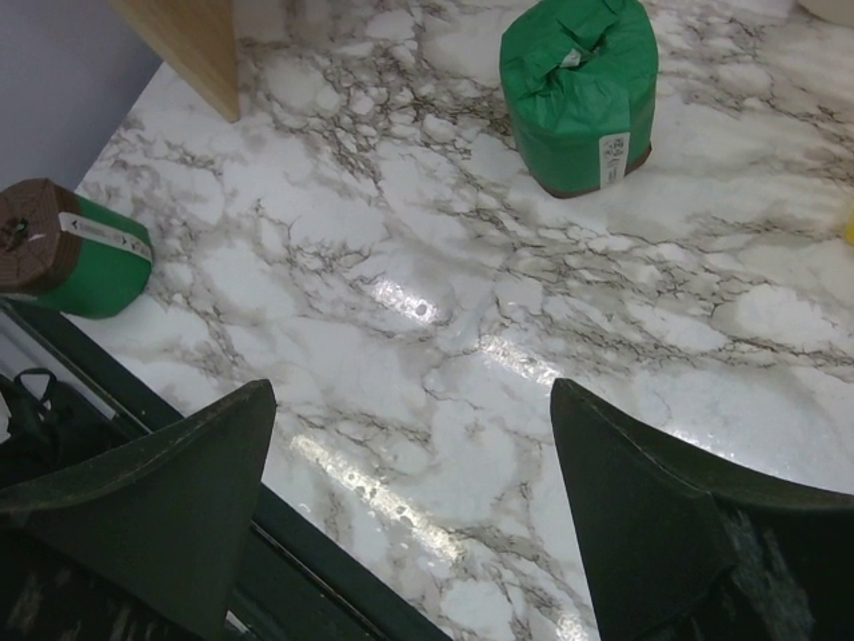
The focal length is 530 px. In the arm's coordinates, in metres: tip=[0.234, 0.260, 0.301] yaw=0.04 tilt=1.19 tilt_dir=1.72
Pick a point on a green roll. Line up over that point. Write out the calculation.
Green roll: pixel (579, 59)
Spot straight below the gripper: (521, 454)
Offset right in the image ≈ 0.070 m
Offset up in the image ≈ 0.240 m
Image right, in the arm's axes = (cos(yaw), sin(yaw)) = (cos(0.04), sin(0.04)) = (0.999, 0.040)
Image up, in the arm's axes = (-sin(yaw), cos(yaw)) = (-0.040, 0.999)
Move = offset right × image right + offset up × image up = 0.070 × (0.999, 0.040) + 0.240 × (-0.040, 0.999) = (0.060, 0.243) m
Target = tip + move = (0.234, 0.260) + (0.060, 0.243) = (0.294, 0.503) m
Distance to move = √(0.060² + 0.243²) = 0.250 m
Lined up before moving (within 0.02 m)? 0.250 ≥ 0.02, so no
